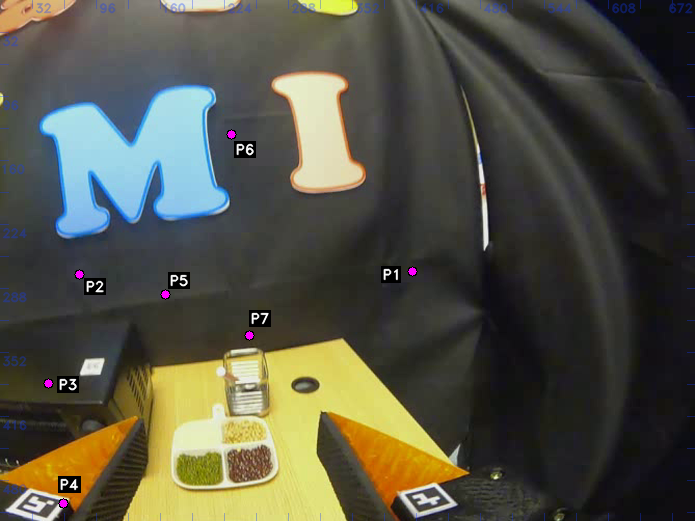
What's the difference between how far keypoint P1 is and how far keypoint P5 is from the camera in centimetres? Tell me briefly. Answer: by 20.0 cm
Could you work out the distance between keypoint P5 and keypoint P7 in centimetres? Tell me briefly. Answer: That's roughly 20.6 cm.
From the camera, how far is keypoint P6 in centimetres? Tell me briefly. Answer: It's roughly 55.8 cm from the lens.
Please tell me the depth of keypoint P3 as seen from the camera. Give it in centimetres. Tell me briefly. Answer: The depth is 26.1 cm.
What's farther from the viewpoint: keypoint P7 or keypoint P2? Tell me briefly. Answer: Keypoint P7, I'd say.
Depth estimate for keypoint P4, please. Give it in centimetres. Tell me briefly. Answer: Close to 3.9 cm.
